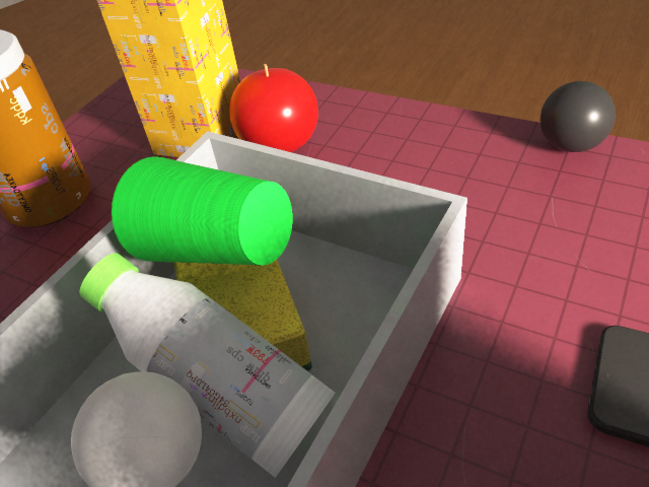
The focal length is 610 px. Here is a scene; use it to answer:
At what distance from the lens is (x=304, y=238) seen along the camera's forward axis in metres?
0.469

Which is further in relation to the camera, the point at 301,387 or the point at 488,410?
the point at 488,410

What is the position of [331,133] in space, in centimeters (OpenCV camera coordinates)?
(0.6, -10.2, 56.8)

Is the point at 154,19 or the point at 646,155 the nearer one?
the point at 154,19

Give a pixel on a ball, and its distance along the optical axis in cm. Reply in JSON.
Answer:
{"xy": [577, 117], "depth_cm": 47.4}

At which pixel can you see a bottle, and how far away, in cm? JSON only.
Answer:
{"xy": [210, 359], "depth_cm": 29.9}

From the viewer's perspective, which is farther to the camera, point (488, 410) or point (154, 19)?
point (154, 19)

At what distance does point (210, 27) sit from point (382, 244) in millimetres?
235

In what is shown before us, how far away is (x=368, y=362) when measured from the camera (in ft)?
0.983

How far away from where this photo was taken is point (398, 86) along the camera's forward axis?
86.75 inches

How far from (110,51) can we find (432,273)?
2627 millimetres

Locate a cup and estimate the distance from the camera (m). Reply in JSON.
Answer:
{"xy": [199, 214], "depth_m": 0.339}

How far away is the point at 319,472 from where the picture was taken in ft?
0.891

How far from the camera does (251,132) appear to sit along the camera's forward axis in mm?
511

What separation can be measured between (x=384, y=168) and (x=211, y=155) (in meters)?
0.151

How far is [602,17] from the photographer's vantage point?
240.4 cm

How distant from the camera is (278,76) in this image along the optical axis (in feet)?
1.679

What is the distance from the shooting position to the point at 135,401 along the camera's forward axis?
0.870 feet

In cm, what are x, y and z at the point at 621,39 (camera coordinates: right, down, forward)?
(109.9, -75.7, 227.7)

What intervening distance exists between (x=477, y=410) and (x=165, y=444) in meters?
0.184
